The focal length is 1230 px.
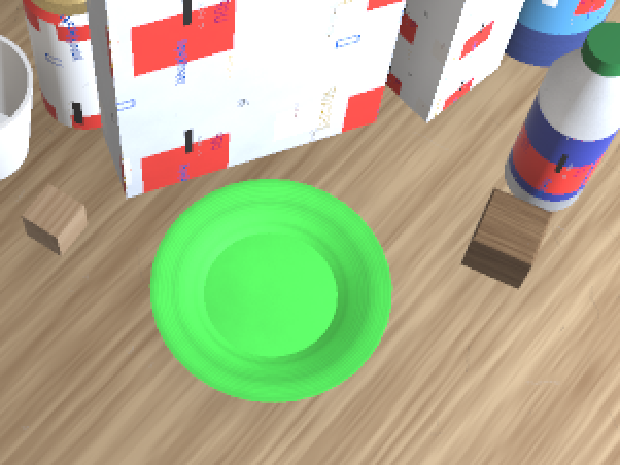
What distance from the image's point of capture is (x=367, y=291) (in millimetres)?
781

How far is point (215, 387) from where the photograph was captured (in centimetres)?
74.1

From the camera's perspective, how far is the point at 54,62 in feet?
2.474

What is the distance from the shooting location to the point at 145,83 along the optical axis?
69.4 centimetres

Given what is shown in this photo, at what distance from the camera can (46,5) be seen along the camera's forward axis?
704 mm

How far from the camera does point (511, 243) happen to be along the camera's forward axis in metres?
0.772

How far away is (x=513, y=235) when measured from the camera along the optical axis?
2.541 ft

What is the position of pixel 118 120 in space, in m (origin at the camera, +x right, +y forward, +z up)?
(-0.112, 0.719, 0.066)

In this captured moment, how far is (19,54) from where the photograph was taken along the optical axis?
2.491 feet

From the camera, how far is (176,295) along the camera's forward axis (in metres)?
0.770
